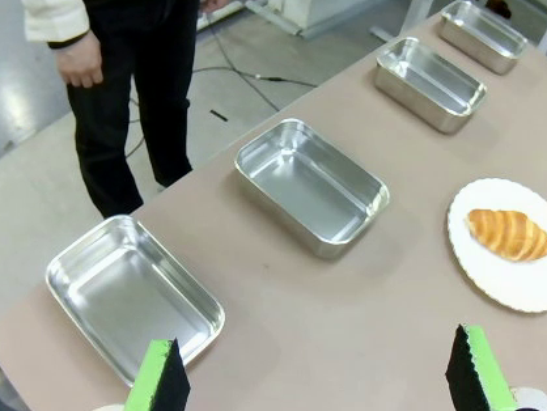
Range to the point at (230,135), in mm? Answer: 1885
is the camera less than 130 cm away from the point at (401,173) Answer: Yes
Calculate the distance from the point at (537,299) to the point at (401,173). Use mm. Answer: 271
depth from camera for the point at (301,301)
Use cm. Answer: 55.3
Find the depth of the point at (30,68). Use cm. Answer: 198.4
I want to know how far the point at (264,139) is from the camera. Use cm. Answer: 62.7
